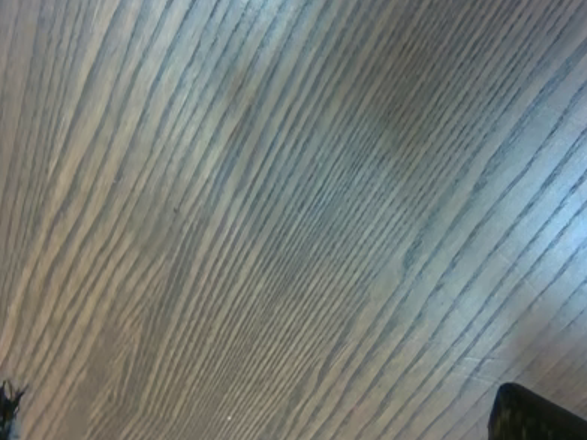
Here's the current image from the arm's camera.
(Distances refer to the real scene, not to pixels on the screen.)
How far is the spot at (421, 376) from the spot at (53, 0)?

24.6 cm

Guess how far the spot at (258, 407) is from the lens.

27.6 cm

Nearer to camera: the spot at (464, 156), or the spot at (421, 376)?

the spot at (464, 156)

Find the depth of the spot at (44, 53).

20.4 cm

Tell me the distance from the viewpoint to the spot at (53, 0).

19.4 cm

